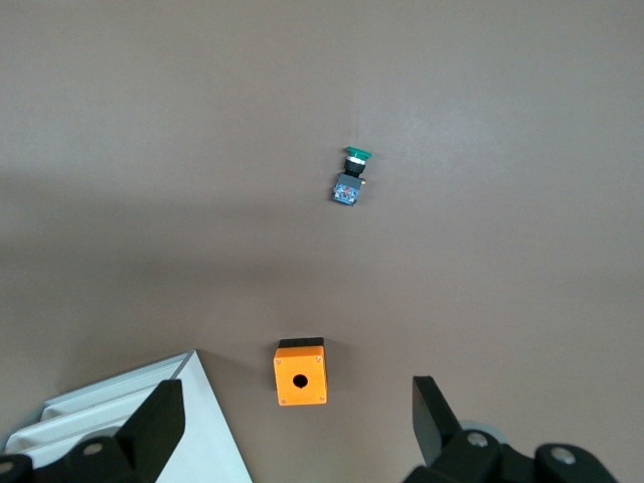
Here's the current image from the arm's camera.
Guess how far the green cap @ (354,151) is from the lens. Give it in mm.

I'd say 541 mm.

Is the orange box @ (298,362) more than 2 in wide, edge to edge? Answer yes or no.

yes

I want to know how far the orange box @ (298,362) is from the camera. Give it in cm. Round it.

Roughly 57 cm from the viewpoint.

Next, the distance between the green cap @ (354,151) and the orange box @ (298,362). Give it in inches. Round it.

About 12 in apart.

